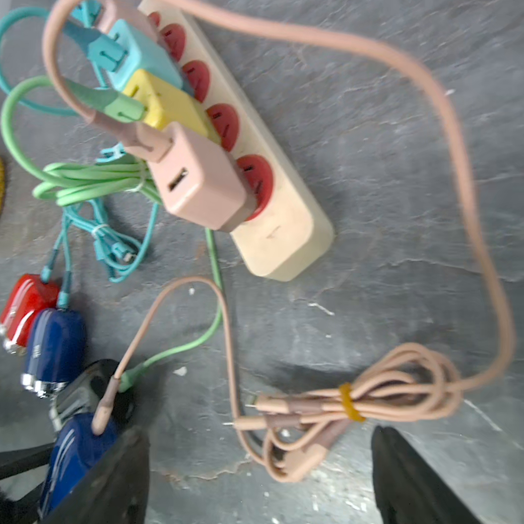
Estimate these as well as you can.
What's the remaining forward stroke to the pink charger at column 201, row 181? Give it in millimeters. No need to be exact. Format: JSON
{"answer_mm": 82}
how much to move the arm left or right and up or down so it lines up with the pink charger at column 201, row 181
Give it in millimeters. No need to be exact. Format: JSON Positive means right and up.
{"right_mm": -27, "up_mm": 47}
